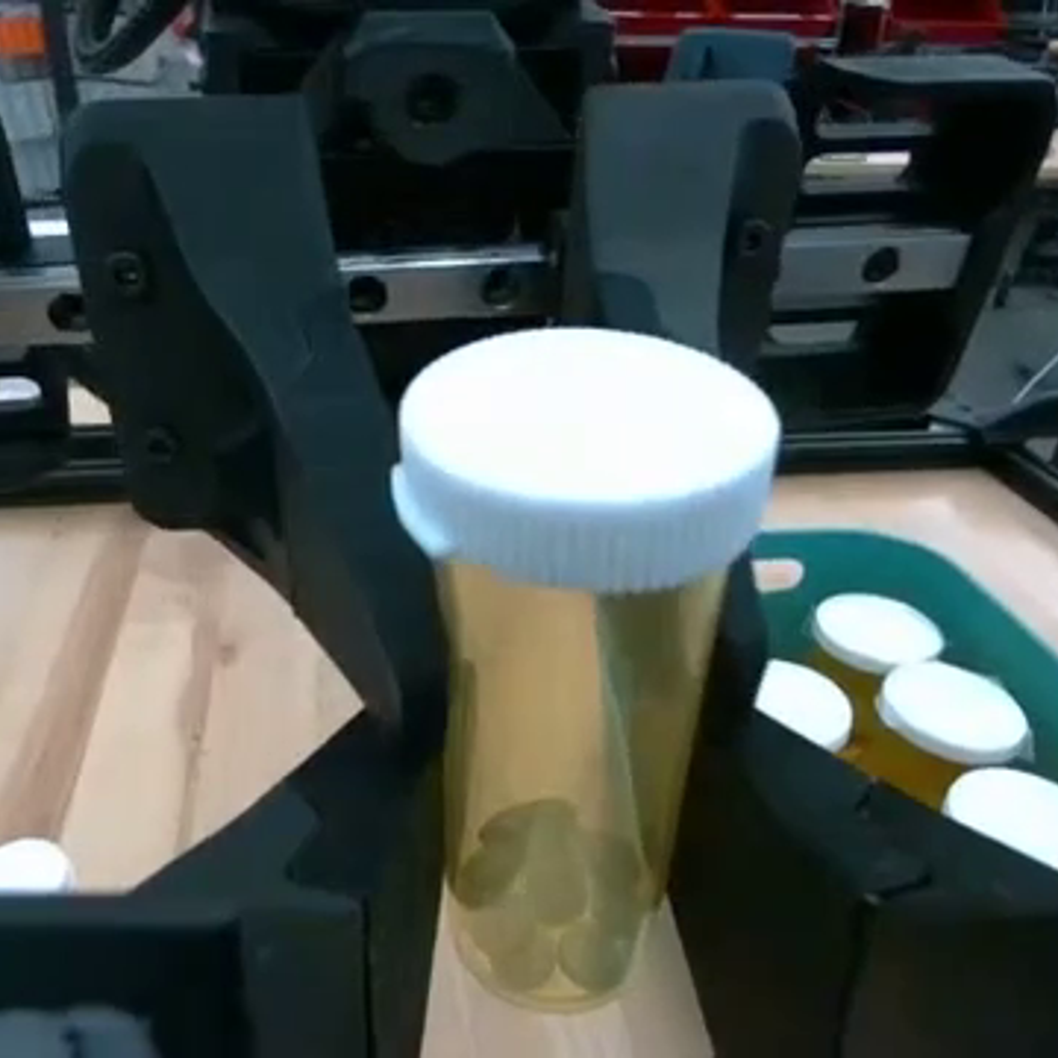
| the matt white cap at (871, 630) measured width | 5 centimeters |
